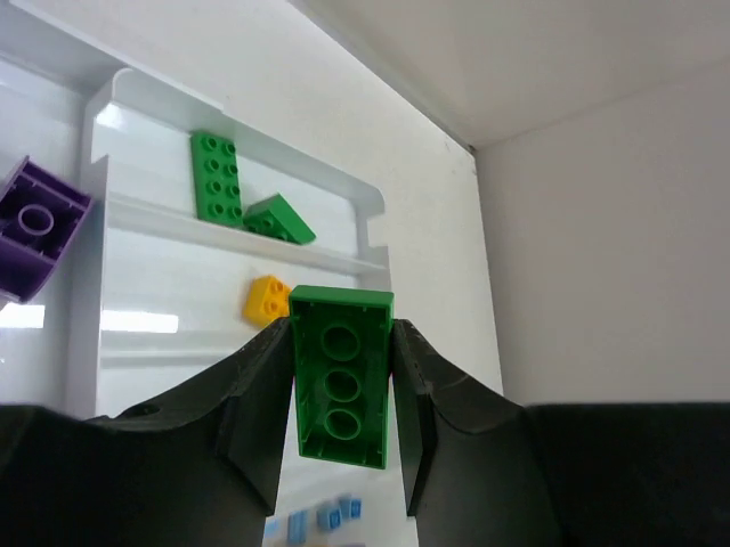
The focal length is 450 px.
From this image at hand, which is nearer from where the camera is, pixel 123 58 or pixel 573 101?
pixel 123 58

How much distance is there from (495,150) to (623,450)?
0.837 m

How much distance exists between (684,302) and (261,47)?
0.619m

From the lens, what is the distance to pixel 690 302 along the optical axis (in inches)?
23.71

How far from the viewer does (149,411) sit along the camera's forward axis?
73mm

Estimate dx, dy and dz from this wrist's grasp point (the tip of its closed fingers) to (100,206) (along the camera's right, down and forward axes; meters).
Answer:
(-0.129, -0.053, 0.074)

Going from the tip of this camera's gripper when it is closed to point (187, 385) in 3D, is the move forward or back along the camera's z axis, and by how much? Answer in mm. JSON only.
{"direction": "back", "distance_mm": 60}

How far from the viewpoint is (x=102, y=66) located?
0.241 m

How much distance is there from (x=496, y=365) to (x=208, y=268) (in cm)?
51.8

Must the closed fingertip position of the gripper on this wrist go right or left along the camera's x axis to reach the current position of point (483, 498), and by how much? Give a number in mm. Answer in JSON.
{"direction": "right", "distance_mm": 20}

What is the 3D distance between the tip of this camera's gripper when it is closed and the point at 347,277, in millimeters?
282

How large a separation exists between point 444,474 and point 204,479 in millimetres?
34

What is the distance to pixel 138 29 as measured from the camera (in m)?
0.299

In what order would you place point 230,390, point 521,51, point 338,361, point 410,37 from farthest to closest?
point 521,51 > point 410,37 > point 338,361 > point 230,390

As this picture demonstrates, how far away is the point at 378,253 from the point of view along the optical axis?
436mm

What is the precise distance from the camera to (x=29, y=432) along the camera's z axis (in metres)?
0.035

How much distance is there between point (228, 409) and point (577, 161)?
766mm

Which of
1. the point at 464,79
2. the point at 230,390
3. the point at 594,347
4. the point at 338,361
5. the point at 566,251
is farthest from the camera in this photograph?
the point at 566,251

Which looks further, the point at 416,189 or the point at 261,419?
the point at 416,189

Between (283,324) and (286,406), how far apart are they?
25 mm

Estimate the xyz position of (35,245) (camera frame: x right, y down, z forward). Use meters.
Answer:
(-0.148, -0.015, 0.197)

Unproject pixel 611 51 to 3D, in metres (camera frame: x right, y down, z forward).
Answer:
(0.325, -0.302, 0.585)

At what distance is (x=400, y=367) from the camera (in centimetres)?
12.0

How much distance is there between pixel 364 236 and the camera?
1.482 ft

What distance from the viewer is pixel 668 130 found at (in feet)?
2.112

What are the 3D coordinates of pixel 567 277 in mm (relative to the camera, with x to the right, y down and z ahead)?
(317, -4, 703)

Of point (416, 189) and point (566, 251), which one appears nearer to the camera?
point (416, 189)
